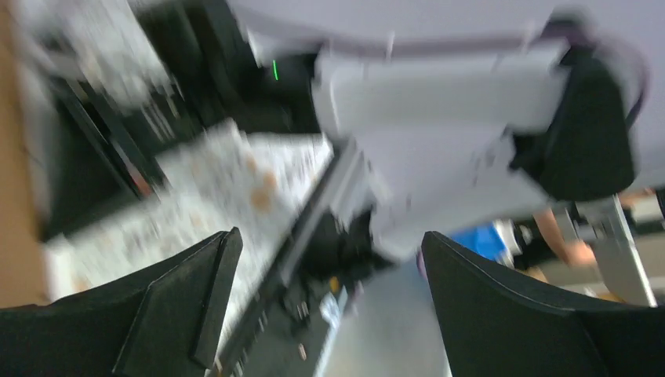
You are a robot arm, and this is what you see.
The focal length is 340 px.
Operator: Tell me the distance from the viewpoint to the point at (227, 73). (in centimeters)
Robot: 27.2 cm.
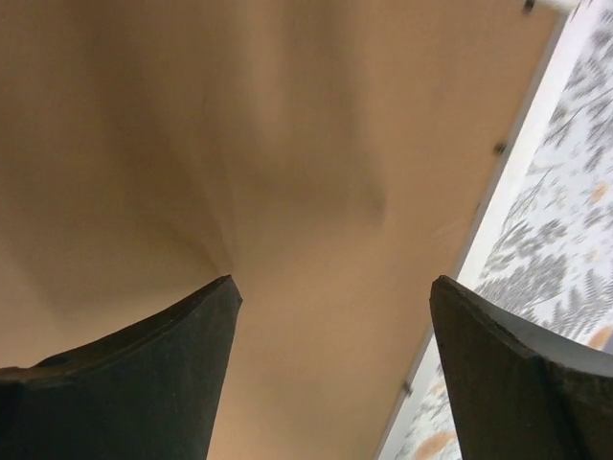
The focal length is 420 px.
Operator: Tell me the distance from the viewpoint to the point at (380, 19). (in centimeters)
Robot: 14.7 cm.
